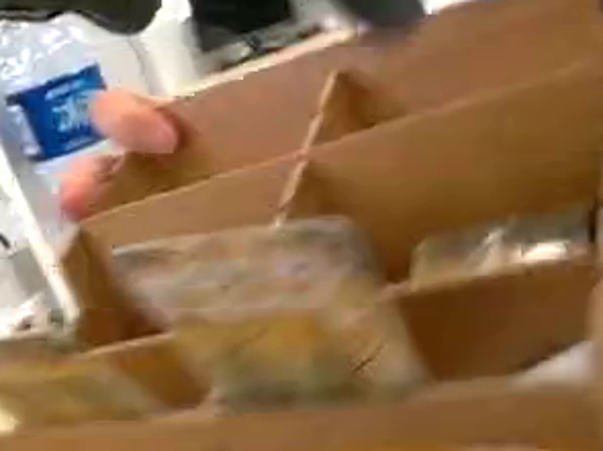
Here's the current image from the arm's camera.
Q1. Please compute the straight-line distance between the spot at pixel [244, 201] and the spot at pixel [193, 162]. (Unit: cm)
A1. Around 5.5 centimeters.

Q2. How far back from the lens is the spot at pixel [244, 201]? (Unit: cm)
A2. It's about 33.2 centimeters away.

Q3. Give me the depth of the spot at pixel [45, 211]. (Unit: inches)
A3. I'd say 23.3 inches.

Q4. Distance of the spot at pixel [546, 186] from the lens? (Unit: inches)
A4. Close to 11.7 inches.

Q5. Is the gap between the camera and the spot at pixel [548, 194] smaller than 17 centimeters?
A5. nope

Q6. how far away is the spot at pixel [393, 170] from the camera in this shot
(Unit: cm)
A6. Its depth is about 31.2 centimeters.

